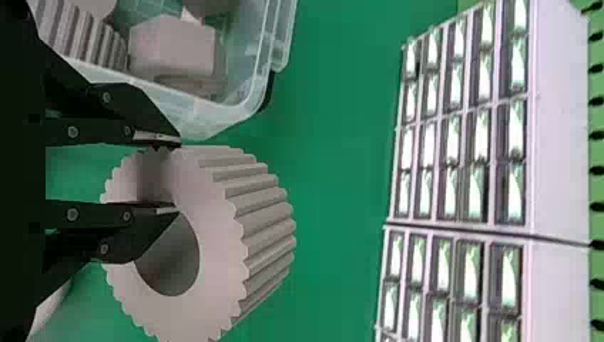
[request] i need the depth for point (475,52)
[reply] 43.5cm
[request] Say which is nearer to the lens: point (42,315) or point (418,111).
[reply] Point (42,315)
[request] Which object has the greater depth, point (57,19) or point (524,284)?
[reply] Point (524,284)
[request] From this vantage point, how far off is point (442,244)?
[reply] 41.8cm
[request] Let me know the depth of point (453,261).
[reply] 39.7cm
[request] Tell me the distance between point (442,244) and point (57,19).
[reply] 47.0cm
